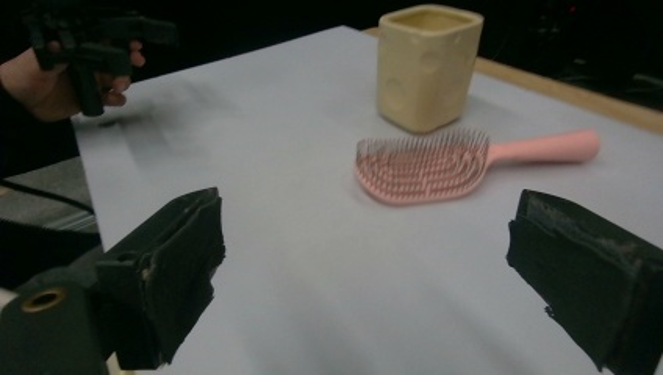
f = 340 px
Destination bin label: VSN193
Guess how far the pink plastic paddle hairbrush seen at 437,166 is from the lens. Reply in plain English.
The estimated depth of the pink plastic paddle hairbrush seen at 437,166 from the camera is 31.4 cm.

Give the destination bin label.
VSN193

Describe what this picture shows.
Between a gripper's two dark jaws, a pink hairbrush and a pale yellow cup-like container sit on a white tabletop, with a hand holding a dark device at the upper left.

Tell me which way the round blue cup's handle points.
The cup is yellowish and squarish, with no visible handle.

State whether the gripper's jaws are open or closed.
The gripper's jaws are wide open.

